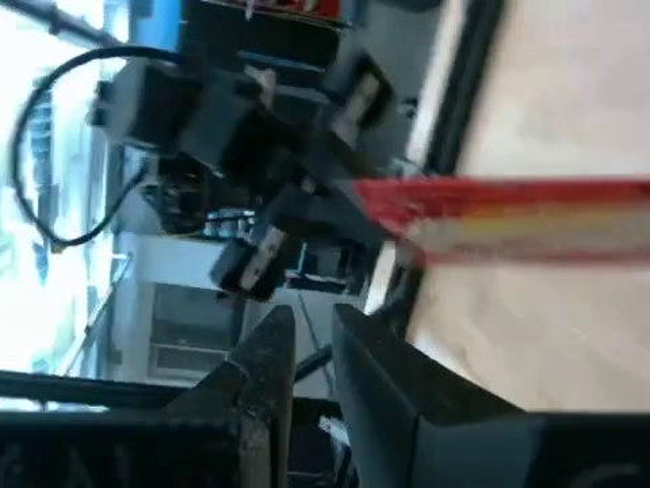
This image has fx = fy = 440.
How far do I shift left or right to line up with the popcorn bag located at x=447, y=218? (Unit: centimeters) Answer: right: 8.4
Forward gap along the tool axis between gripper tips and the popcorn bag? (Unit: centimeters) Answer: 12.4
